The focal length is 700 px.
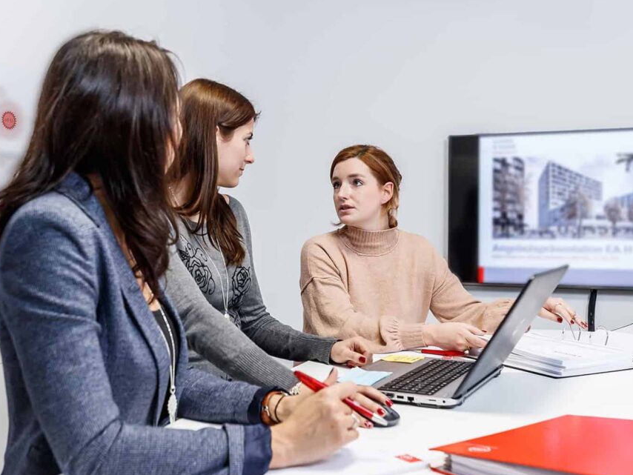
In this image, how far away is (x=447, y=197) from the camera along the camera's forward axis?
343cm

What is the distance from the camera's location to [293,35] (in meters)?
3.58

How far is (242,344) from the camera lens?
4.57ft

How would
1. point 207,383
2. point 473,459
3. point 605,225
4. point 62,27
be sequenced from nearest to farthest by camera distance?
point 473,459 < point 207,383 < point 62,27 < point 605,225

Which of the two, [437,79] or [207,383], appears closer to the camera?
[207,383]

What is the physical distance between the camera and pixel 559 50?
10.8ft

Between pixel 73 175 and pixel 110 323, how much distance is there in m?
0.20

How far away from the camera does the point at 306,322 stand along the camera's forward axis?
7.14 ft

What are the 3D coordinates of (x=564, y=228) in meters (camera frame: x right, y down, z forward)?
(1.16, -0.04, 3.29)

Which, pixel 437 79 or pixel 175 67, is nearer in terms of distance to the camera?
pixel 175 67

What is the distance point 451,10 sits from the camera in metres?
3.43

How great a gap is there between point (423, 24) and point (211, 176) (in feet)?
6.70

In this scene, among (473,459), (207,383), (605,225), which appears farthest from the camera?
(605,225)

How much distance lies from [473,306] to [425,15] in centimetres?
175

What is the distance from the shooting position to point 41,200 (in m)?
0.85

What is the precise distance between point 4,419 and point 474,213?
2.23m

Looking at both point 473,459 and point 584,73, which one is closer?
point 473,459

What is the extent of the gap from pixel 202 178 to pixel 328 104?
1.89m

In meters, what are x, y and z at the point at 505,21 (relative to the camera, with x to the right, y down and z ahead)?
(0.90, -1.03, 3.36)

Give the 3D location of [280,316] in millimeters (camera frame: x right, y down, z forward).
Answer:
(-185, 405, 3583)

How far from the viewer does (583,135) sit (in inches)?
127

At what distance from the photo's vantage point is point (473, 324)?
7.16 ft

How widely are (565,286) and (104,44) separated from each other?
2797 millimetres
